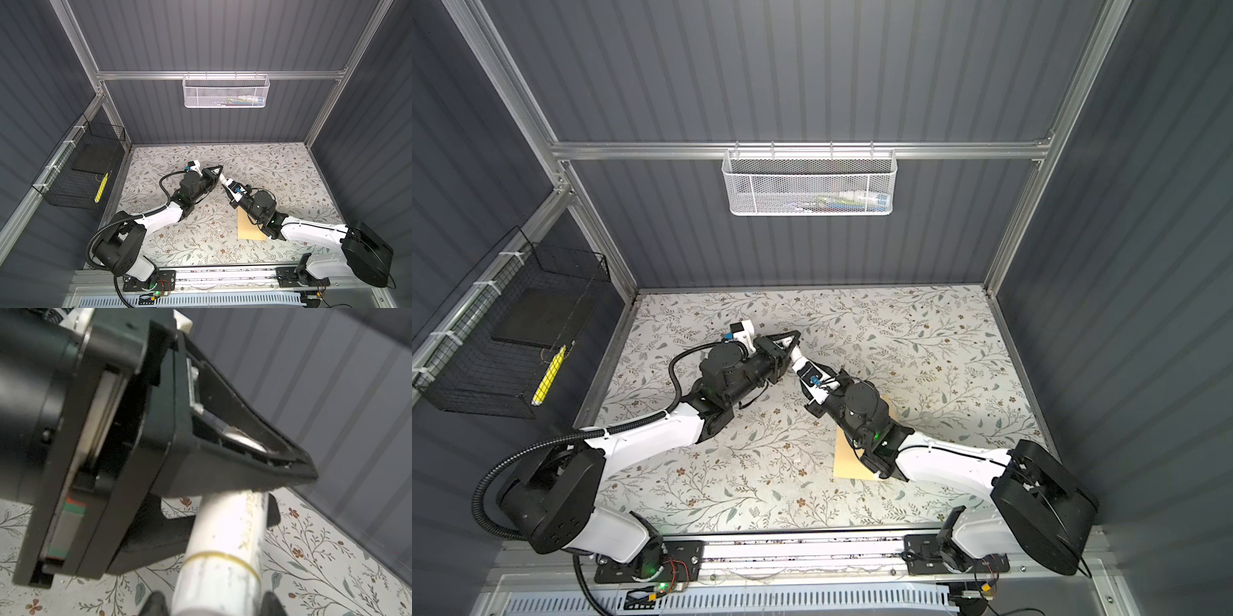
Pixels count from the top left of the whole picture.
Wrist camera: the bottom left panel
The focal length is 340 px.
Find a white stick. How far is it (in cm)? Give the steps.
Pixel: (222, 541)
Edges: (180, 572), (260, 580)
Span in the image = √((260 - 180)² + (580 - 572)²) = 80 px
Actual span ≈ 2.4 cm
Depth = focal length · actual span / span in the image = 340 · 2.4 / 80 = 10.2 cm
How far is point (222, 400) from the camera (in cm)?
14.0
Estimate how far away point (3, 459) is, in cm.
9.0
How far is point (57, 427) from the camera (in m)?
0.084
